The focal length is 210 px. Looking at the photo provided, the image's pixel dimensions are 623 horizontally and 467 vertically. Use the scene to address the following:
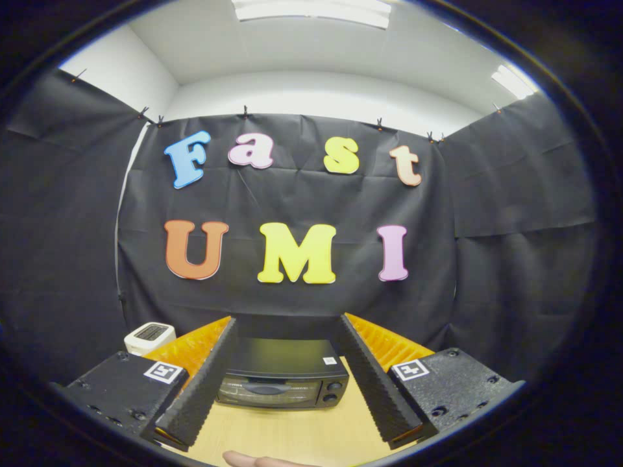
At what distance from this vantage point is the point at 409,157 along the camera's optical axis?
1.199 meters

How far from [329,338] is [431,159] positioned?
54.69 inches

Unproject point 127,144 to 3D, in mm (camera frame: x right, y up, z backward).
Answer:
(-1010, 604, -750)

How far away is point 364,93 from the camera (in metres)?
1.342

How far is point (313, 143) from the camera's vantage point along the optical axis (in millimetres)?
1109

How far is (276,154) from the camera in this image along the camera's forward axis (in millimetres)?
1049

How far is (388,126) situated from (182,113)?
4.829ft

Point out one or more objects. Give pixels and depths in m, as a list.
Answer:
- toaster oven [283, 379]: 0.353 m
- small white appliance [150, 336]: 0.448 m

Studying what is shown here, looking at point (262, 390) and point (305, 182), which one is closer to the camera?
point (262, 390)

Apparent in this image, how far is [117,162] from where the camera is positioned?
0.708m

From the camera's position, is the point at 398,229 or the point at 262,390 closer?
the point at 262,390

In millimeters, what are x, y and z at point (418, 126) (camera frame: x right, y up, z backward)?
(883, 976, -1333)

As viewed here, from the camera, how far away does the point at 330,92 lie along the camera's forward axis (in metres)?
1.284

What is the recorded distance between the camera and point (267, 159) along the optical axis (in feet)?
3.385

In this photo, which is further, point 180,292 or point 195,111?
point 195,111

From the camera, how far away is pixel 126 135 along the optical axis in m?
0.727

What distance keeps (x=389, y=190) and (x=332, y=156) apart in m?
0.375

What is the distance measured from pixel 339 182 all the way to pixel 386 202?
28.1 centimetres
